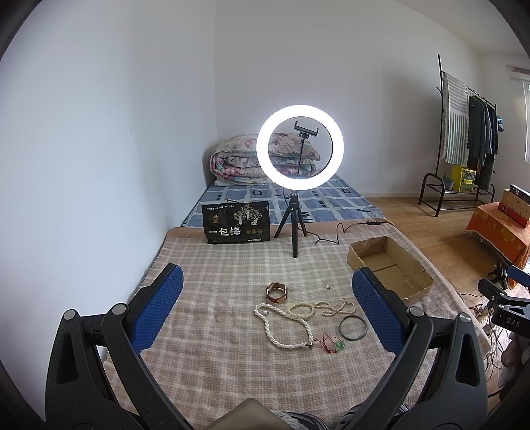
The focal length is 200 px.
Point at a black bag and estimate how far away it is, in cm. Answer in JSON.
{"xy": [227, 223], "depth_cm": 70.1}
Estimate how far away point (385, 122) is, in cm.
164.9
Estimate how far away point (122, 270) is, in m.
0.441
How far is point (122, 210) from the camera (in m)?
0.467
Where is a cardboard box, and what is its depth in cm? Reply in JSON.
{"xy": [401, 274], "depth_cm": 50.4}
